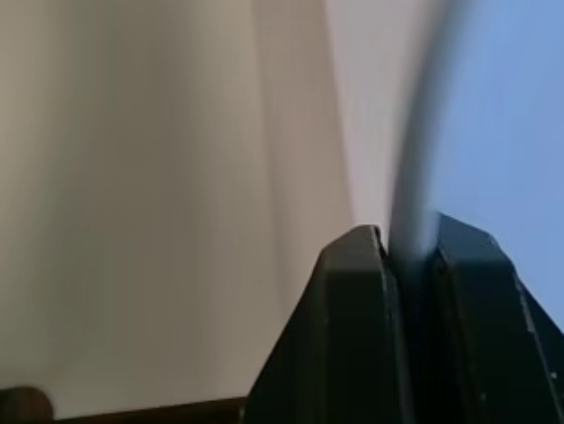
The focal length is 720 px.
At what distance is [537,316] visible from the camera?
0.07m

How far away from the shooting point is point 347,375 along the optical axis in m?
0.07

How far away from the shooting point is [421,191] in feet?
0.27

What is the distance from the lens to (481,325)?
6.9 cm

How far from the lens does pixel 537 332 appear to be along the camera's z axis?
0.07 meters

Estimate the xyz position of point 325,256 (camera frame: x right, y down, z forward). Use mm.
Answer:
(5, 5, 80)

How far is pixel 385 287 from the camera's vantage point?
0.245 feet

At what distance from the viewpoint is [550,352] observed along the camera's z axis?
0.07 meters

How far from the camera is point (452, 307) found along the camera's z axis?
0.07 meters

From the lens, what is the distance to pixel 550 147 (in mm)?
110

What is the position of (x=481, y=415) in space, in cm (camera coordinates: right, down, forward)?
(1.8, 1.8, 6.3)

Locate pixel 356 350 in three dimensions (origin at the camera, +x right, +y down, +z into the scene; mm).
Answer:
(7, 13, 68)
